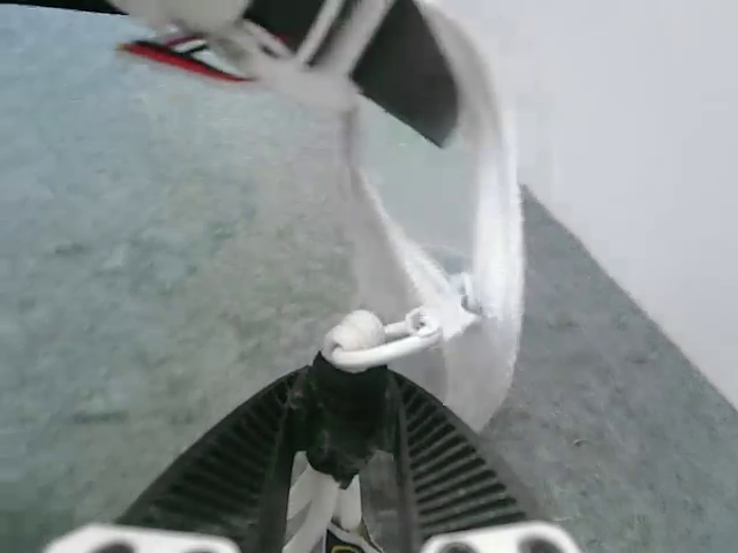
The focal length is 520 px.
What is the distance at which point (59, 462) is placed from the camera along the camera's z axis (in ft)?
0.76

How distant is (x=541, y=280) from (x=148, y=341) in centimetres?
29.0

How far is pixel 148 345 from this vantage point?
27.7cm

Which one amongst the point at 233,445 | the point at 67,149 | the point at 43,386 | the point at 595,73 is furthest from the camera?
the point at 595,73

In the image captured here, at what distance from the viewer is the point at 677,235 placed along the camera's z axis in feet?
1.42

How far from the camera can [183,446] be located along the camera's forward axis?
25.1 cm

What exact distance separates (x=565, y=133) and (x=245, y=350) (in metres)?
0.38

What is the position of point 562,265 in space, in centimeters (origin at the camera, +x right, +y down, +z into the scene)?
(15.5, -1.0, 44.0)

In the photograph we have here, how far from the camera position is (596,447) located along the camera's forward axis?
327 millimetres

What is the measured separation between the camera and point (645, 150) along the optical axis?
1.477ft

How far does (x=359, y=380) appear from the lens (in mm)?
114

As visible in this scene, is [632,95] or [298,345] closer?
[298,345]

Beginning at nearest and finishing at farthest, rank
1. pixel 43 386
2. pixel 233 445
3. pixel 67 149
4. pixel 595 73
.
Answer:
pixel 233 445
pixel 43 386
pixel 67 149
pixel 595 73

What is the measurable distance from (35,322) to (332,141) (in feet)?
0.86

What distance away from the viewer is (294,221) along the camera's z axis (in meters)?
0.37

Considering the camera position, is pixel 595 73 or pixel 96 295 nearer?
pixel 96 295

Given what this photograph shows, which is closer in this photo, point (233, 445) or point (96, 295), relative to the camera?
point (233, 445)

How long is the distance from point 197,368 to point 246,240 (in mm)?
98

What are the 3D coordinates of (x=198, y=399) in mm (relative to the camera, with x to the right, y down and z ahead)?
(-92, 62, 267)

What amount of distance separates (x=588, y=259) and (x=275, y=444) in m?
0.42

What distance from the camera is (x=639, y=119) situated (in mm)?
452

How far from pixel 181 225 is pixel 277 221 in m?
0.06

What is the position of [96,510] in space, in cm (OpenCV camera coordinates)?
(-12.2, 10.1, 22.4)
